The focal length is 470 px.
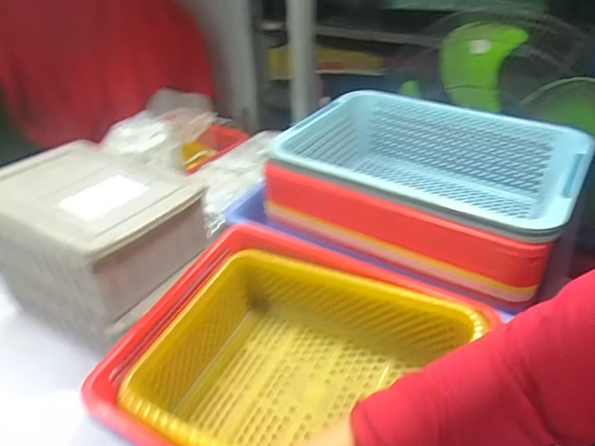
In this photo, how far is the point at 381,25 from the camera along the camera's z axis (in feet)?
7.780

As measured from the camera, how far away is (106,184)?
0.693 metres

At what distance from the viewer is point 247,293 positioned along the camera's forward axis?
0.679 metres

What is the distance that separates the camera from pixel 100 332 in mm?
634

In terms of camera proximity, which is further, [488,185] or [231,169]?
[231,169]

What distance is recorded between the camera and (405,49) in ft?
8.331

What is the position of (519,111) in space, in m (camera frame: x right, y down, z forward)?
(0.370, -0.186, 0.776)

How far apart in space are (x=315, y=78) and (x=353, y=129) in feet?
6.172

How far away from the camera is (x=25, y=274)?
0.685m

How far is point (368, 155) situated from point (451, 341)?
41.5 centimetres

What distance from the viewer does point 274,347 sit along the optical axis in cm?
63.4

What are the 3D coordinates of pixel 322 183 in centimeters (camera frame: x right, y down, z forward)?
(3.4, -5.3, 61.7)

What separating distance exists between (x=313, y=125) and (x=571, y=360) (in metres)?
0.543

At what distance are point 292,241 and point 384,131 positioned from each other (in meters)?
0.321

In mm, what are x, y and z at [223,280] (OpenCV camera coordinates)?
(-102, 79, 638)

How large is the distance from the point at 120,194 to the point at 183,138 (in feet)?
0.864

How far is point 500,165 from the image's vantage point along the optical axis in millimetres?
755

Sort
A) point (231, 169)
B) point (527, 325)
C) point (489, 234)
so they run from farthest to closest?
point (231, 169) → point (489, 234) → point (527, 325)

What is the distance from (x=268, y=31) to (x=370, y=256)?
2431 millimetres

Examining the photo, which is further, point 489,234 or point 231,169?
point 231,169

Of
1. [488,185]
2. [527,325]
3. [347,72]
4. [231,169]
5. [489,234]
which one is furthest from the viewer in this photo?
[347,72]

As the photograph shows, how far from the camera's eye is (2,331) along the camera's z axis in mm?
788
